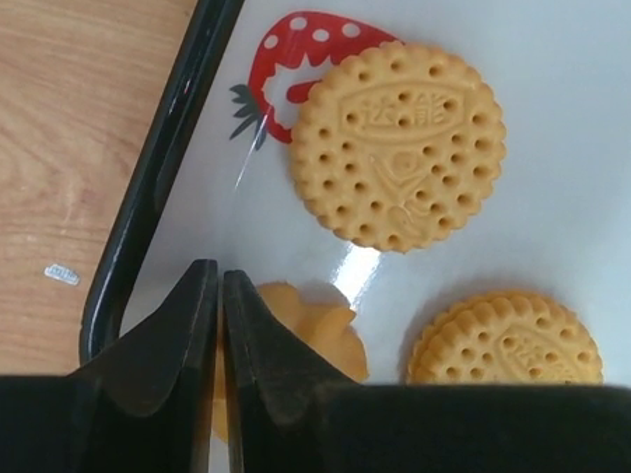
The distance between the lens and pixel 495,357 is 16 cm.
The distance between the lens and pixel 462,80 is 14 cm.
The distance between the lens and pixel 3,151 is 14 cm.
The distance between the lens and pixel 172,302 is 11 cm.
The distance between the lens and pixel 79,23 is 13 cm.
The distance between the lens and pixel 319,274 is 16 cm.
